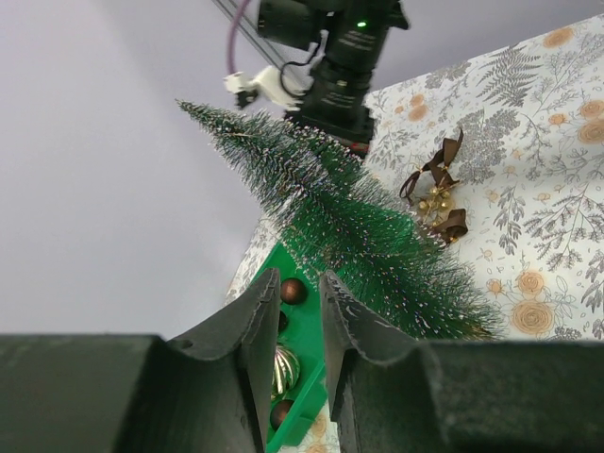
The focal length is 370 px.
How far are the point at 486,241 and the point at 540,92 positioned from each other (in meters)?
0.26

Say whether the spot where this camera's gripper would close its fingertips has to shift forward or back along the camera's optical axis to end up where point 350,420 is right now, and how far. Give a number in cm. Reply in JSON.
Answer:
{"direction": "back", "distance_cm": 7.7}

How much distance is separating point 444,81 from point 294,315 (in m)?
0.53

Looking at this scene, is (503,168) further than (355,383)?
Yes

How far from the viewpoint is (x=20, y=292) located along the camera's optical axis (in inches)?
22.10

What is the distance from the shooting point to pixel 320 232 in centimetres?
28.7

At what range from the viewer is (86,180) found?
62.8 centimetres

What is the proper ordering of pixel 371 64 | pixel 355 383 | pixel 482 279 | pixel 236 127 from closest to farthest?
pixel 355 383 < pixel 236 127 < pixel 371 64 < pixel 482 279

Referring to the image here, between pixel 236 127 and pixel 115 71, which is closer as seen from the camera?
pixel 236 127

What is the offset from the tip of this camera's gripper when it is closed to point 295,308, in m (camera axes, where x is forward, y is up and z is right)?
(0.502, -0.119, -0.011)

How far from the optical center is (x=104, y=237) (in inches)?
25.44

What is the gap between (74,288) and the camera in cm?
61.2

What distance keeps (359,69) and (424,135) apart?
1.169ft

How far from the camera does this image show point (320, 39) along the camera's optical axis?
34.8 cm

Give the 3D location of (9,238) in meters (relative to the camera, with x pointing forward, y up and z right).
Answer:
(0.553, -0.013, -0.446)

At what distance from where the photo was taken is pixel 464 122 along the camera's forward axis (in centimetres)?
62.0

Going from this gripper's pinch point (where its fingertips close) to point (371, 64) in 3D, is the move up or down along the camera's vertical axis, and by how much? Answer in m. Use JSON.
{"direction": "up", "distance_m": 0.179}

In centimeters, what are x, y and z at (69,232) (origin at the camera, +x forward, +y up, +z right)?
(60.9, -0.4, -39.1)

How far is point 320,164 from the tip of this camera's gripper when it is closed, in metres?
0.15

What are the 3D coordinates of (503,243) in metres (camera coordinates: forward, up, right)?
(0.471, -0.018, 0.258)

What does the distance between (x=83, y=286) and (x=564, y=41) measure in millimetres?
877

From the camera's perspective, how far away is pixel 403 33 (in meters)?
0.73

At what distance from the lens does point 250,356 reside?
80 millimetres

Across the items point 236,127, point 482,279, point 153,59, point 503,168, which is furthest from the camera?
point 153,59

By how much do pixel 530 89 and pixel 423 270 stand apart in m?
0.45

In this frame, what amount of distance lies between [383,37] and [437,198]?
278mm

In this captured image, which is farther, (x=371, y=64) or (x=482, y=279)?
(x=482, y=279)
